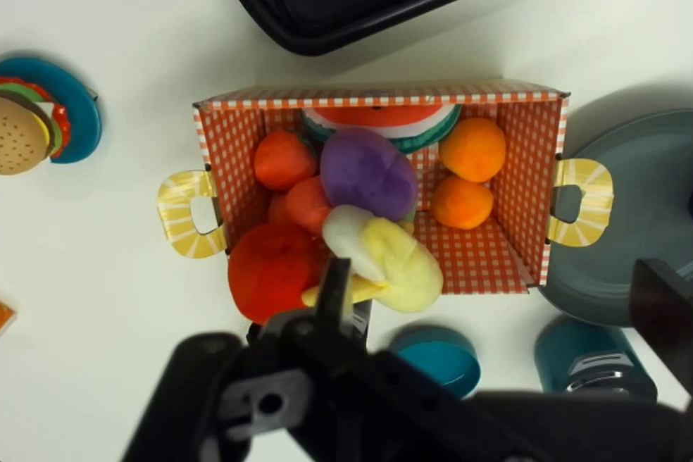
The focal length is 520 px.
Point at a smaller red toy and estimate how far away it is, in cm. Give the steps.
Location: (283, 160)
Endpoints: (254, 175), (306, 146)
Span in pixels = √((306 - 254)² + (175 - 146)²) = 60 px
True span ≈ 5.0 cm
Distance = focal length · true span / span in pixels = 520 · 5.0 / 60 = 43.3 cm
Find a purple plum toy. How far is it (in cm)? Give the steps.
Location: (368, 174)
Endpoints: (320, 160), (417, 185)
Span in pixels = √((417 - 320)² + (185 - 160)²) = 100 px
True span ≈ 7.5 cm
Distance = focal length · true span / span in pixels = 520 · 7.5 / 100 = 39.0 cm
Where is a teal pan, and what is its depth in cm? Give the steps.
Location: (439, 360)
Endpoints: (403, 327), (480, 379)
Span in pixels = √((480 - 403)² + (379 - 327)²) = 93 px
True span ≈ 11.1 cm
Distance = focal length · true span / span in pixels = 520 · 11.1 / 93 = 62.1 cm
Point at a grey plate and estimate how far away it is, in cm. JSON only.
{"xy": [625, 186], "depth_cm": 50.0}
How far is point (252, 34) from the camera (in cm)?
42.8
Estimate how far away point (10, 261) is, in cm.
54.6
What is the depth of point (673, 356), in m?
0.14
